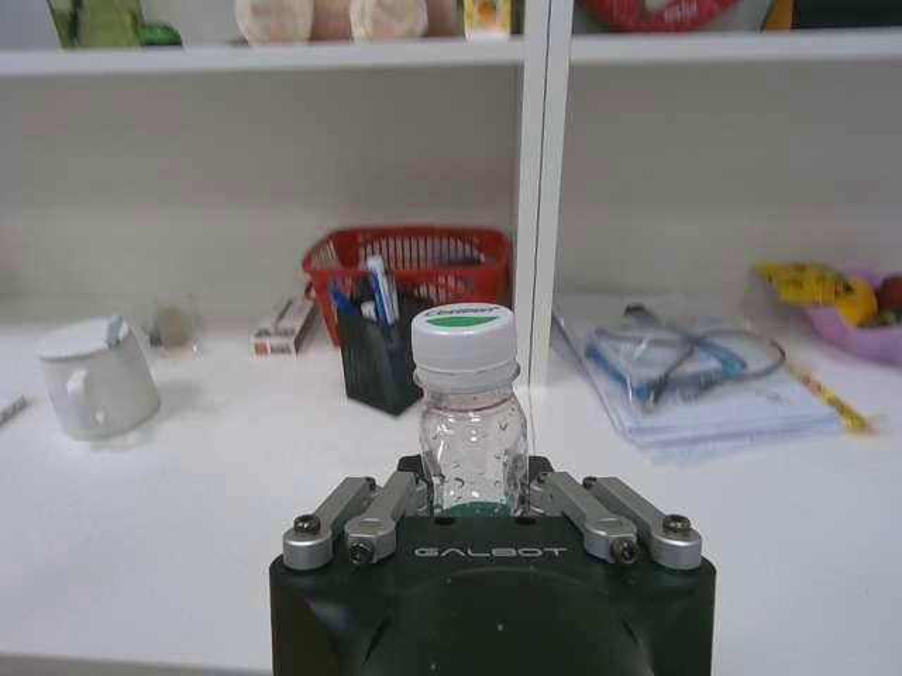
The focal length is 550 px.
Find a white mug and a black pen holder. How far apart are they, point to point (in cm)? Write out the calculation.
White mug: pixel (93, 380), depth ≈ 51.5 cm
Black pen holder: pixel (374, 369), depth ≈ 55.0 cm
Gap across the image ≈ 26.1 cm
Depth gap = 55.0 - 51.5 = 3.5 cm
Distance = √(gap across the image² + depth gap²) = √(26.1² + 3.5²) = 26.3 cm
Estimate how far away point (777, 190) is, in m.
0.718
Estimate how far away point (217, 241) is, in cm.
81.0
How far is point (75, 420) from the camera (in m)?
0.528
